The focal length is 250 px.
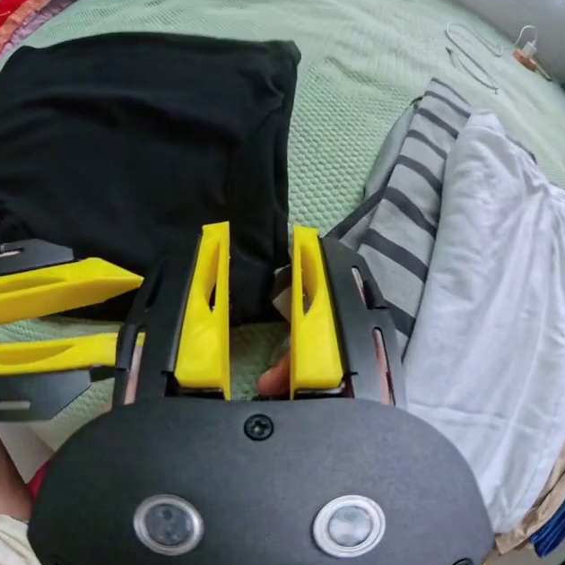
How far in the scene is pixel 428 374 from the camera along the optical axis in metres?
0.118

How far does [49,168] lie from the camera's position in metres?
0.141

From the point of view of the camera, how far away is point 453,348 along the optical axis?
118 millimetres

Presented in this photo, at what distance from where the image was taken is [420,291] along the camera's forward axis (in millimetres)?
134

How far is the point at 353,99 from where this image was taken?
0.193 meters

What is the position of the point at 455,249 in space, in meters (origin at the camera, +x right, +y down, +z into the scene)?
(0.100, -0.015, 0.125)

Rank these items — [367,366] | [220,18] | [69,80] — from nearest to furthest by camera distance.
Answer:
[367,366] < [69,80] < [220,18]

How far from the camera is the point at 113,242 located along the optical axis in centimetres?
14.8

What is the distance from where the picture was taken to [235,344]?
6.15 inches

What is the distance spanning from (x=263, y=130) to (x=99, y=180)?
0.134 meters

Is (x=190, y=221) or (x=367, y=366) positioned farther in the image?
(x=190, y=221)

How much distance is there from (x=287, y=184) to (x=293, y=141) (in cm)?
5.0

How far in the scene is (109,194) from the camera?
15.1 cm

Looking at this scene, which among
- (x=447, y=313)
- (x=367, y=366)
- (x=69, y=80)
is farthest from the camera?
(x=69, y=80)

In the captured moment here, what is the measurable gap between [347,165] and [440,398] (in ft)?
0.573

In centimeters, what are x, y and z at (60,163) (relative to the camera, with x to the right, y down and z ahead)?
(-19.2, -9.2, 14.4)

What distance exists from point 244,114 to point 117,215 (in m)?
0.124

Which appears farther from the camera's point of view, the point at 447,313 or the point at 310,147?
the point at 310,147

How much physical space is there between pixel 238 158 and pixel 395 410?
0.553ft

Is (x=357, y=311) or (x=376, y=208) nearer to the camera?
(x=357, y=311)

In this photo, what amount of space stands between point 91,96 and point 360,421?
307 millimetres

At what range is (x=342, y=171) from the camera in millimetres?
180

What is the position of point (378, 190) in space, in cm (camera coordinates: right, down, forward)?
(6.5, -5.9, 15.2)
